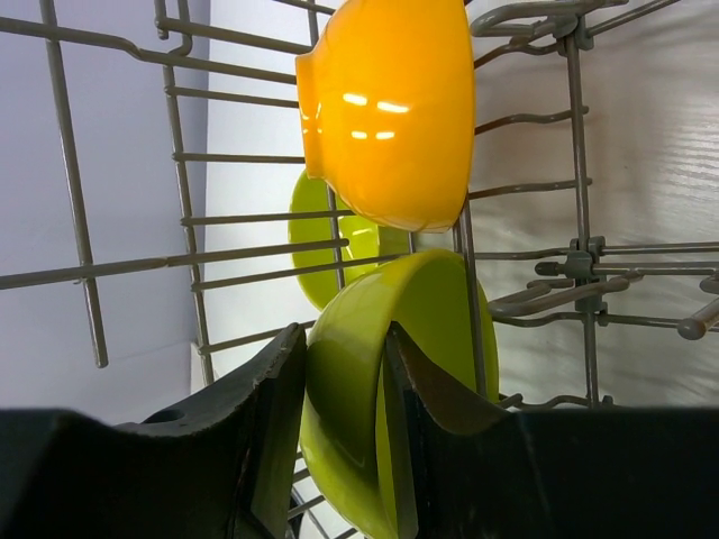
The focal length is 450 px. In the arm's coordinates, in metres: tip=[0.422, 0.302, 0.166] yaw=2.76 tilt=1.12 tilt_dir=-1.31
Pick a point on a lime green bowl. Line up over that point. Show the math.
Lime green bowl: pixel (418, 291)
Going straight down, the gripper lands at: (445, 313)
Gap right in the image ≈ -0.006 m
Gap up in the image ≈ 0.009 m
Image right, in the arm's axes = (cos(yaw), sin(yaw)) = (cos(2.76), sin(2.76)) = (-0.928, 0.372)
Image up, in the arm's axes = (-sin(yaw), cos(yaw)) = (-0.372, -0.928)
Move = gap right × image right + gap up × image up = -0.006 × (-0.928, 0.372) + 0.009 × (-0.372, -0.928) = (0.002, -0.011) m
Goal = tip + move = (0.422, 0.302) + (0.002, -0.011) = (0.424, 0.291) m
Length of the move = √(0.002² + (-0.011)²) = 0.011 m
Already lined up (within 0.02 m)? 0.011 < 0.02, so yes
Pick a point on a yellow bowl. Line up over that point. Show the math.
Yellow bowl: pixel (385, 83)
Going straight down, the gripper lands at: (445, 313)
Gap right in the image ≈ 0.002 m
Gap up in the image ≈ 0.084 m
Image right, in the arm's axes = (cos(yaw), sin(yaw)) = (cos(2.76), sin(2.76)) = (-0.928, 0.372)
Image up, in the arm's axes = (-sin(yaw), cos(yaw)) = (-0.372, -0.928)
Move = gap right × image right + gap up × image up = 0.002 × (-0.928, 0.372) + 0.084 × (-0.372, -0.928) = (-0.033, -0.077) m
Goal = tip + move = (0.422, 0.302) + (-0.033, -0.077) = (0.389, 0.225) m
Length of the move = √((-0.033)² + (-0.077)²) = 0.084 m
Already lined up (within 0.02 m)? 0.084 ≥ 0.02, so no
